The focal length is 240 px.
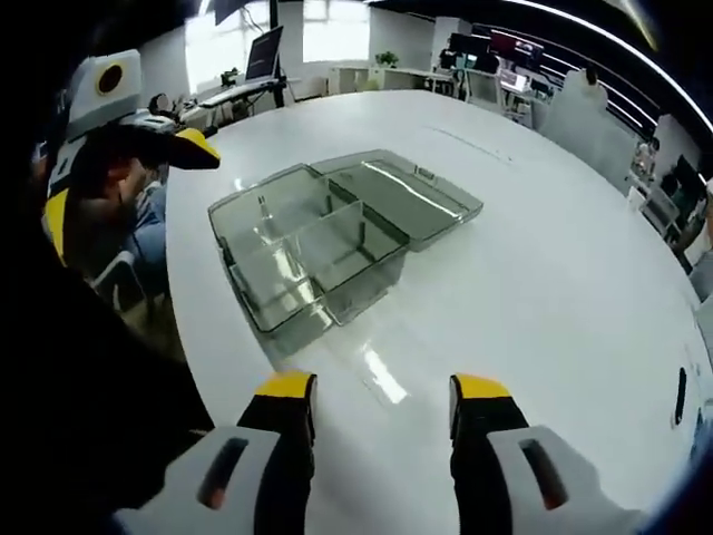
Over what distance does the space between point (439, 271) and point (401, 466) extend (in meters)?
0.16

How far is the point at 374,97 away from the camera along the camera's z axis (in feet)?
2.38

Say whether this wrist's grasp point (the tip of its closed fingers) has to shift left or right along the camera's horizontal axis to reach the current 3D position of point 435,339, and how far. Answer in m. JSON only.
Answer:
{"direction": "right", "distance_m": 0.033}

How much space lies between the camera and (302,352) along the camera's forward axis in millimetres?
155

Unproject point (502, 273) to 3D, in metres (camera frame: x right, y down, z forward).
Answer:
(0.126, 0.002, 0.209)

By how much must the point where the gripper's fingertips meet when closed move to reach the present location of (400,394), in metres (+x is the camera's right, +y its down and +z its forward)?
(0.005, 0.026, 0.013)

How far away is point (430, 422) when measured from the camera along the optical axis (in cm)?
12.8

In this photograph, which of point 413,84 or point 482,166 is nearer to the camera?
point 482,166

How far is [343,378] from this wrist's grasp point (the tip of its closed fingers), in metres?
0.04

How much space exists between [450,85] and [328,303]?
15.354 ft

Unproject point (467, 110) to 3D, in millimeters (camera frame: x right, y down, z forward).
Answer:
(363, -635, 717)

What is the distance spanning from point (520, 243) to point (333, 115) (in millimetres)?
562

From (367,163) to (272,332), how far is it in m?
0.24

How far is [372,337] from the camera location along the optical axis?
0.17 m

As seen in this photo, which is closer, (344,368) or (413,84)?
(344,368)

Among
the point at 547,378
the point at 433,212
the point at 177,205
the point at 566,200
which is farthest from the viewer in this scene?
the point at 566,200

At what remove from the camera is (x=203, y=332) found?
15.5 cm

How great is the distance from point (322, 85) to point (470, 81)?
3.57m

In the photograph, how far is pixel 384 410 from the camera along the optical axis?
0.13 meters

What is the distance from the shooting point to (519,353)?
0.16 meters

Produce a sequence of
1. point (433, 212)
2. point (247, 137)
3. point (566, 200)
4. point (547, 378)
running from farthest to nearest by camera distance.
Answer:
point (247, 137) → point (566, 200) → point (433, 212) → point (547, 378)

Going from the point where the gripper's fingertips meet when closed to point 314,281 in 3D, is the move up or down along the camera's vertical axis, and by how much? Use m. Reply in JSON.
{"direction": "up", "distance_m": 0.047}

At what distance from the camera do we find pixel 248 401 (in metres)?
0.13

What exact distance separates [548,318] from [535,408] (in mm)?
89

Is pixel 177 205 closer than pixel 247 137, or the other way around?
pixel 177 205

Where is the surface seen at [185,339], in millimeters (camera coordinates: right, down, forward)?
(-165, 59, 149)

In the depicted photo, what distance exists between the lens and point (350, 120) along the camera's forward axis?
487mm
